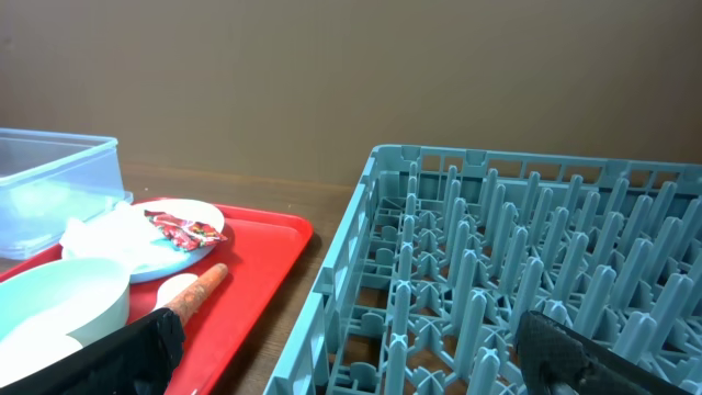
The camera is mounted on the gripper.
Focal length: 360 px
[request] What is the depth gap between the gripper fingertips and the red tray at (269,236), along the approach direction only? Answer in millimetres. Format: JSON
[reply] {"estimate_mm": 345}
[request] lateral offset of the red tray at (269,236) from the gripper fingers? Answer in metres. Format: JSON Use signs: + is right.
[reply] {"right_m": -0.108}
